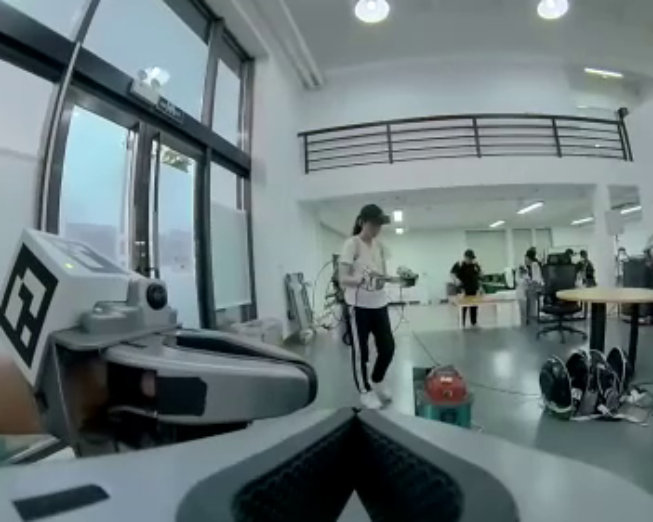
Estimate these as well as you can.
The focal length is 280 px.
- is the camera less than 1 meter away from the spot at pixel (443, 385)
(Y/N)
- N.
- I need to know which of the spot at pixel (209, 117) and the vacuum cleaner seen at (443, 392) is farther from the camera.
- I'd go with the spot at pixel (209, 117).
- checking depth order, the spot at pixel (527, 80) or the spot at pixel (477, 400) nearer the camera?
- The spot at pixel (477, 400), it seems.
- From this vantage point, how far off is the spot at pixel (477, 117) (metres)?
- I'd say 4.46 meters.
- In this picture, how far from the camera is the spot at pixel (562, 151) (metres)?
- The spot at pixel (562, 151) sits about 4.05 meters away.
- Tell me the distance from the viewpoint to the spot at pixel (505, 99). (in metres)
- Roughly 4.37 meters from the viewpoint.
